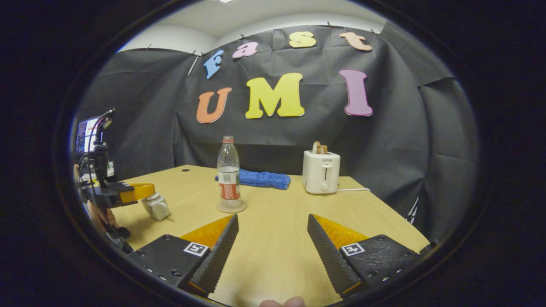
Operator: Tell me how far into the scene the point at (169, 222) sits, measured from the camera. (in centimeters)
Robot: 22.9 cm.
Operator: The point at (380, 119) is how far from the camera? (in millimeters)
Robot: I'd say 505 mm.
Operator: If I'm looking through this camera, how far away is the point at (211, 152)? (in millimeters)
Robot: About 875 mm.
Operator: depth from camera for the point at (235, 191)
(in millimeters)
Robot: It's 358 mm away.
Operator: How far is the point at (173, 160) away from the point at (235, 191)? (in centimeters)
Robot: Approximately 105.0 cm.
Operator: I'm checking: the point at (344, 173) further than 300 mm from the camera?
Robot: Yes
